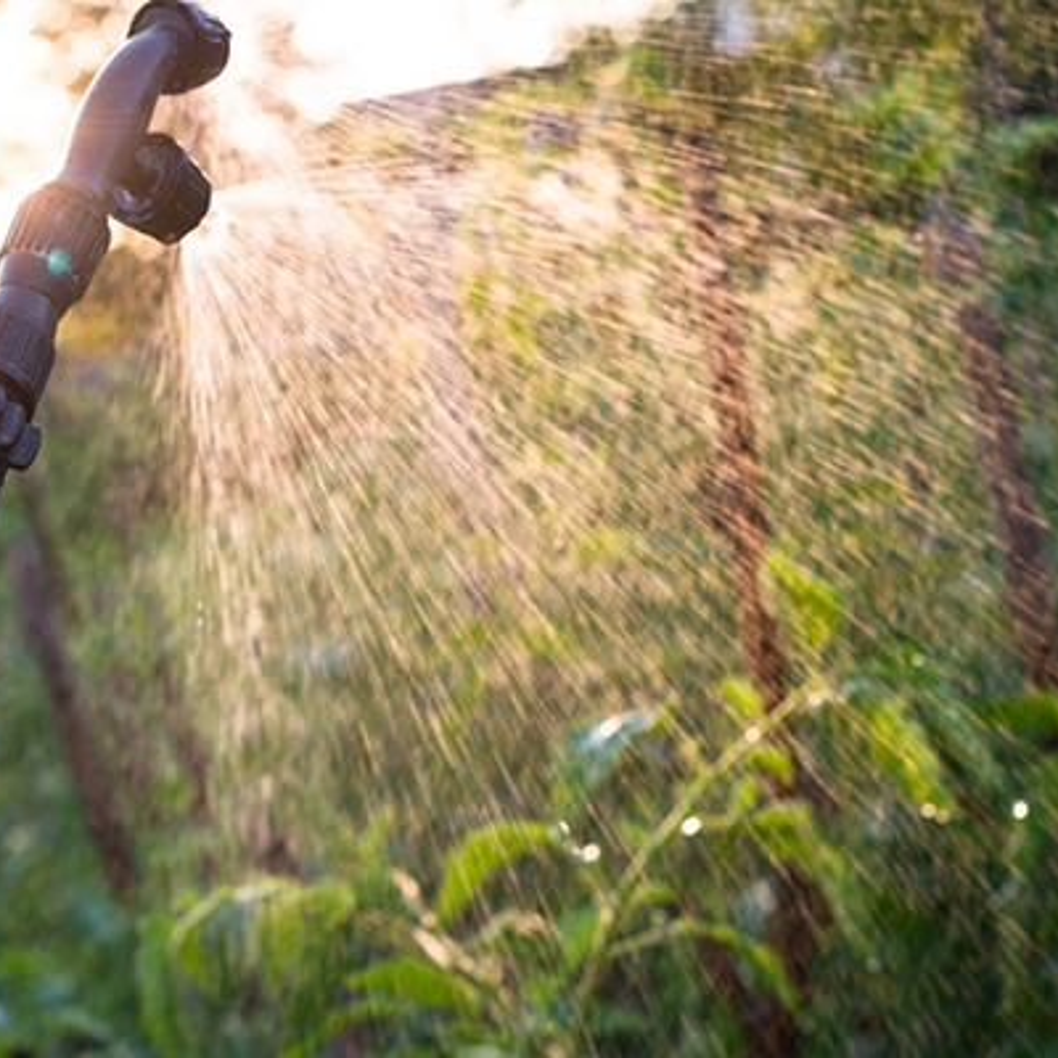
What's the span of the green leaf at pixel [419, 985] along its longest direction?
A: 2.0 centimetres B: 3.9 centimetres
B: 3.9 centimetres
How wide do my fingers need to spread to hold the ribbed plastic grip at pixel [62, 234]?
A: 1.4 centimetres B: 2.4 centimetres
B: 2.4 centimetres
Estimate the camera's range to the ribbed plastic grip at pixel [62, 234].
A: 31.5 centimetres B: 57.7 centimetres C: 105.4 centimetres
B: 57.7 centimetres
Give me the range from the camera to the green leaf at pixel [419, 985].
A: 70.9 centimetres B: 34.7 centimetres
A: 70.9 centimetres
